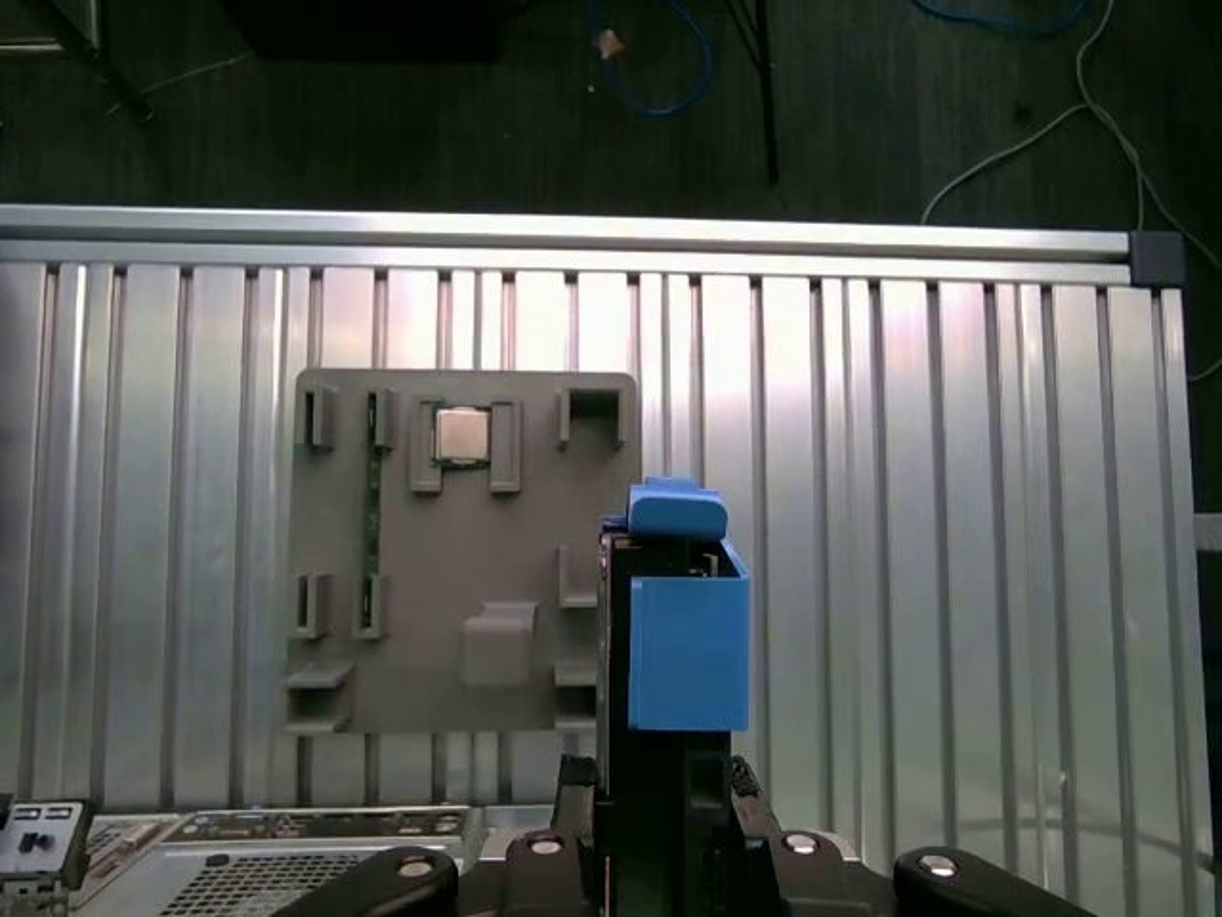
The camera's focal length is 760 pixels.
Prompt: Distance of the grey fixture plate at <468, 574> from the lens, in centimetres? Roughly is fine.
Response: Around 45 centimetres.

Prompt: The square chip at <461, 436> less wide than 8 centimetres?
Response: Yes.

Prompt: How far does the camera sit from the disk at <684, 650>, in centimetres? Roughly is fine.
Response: Around 12 centimetres.

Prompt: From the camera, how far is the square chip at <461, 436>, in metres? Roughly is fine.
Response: Around 0.45 metres.

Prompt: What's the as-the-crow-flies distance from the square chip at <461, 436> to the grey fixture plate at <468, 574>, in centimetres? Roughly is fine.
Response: Around 8 centimetres.

